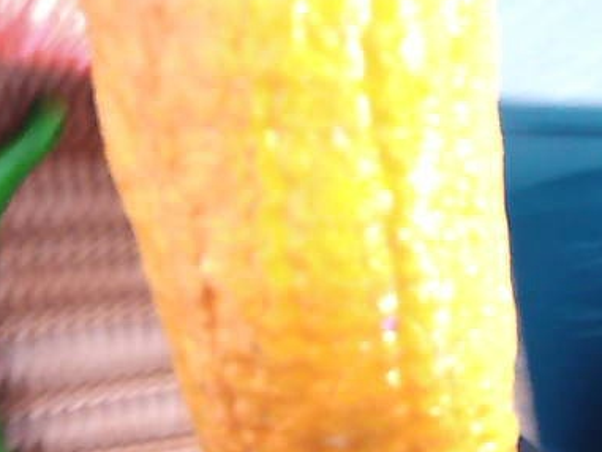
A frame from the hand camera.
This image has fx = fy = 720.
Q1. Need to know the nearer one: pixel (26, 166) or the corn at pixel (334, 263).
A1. The corn at pixel (334, 263).

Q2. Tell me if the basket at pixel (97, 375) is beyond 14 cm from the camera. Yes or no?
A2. Yes

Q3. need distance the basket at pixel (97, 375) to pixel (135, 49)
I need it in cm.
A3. approx 16.7 cm

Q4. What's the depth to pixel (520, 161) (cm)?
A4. Pixel (520, 161) sits about 29.2 cm away.

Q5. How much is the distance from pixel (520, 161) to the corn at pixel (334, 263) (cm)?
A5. Just about 23.7 cm.

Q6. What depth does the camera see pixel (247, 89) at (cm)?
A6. 7.0 cm from the camera.

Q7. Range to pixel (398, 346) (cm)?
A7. Approximately 7.6 cm.

